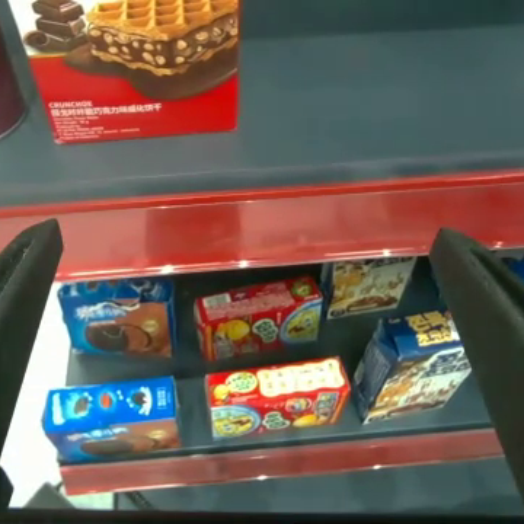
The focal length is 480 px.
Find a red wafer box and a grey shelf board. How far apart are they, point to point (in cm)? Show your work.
Red wafer box: at (277, 398), depth: about 40.6 cm
Grey shelf board: at (384, 99), depth: about 23.9 cm
Difference across the image: about 19.7 cm
Depth difference = 40.6 - 23.9 = 16.7 cm
Distance = sqrt(difference across the image^2 + depth difference^2) = sqrt(19.7^2 + 16.7^2) = 25.8 cm
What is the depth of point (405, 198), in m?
0.21
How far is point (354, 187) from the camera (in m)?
0.21
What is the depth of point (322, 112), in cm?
23.1
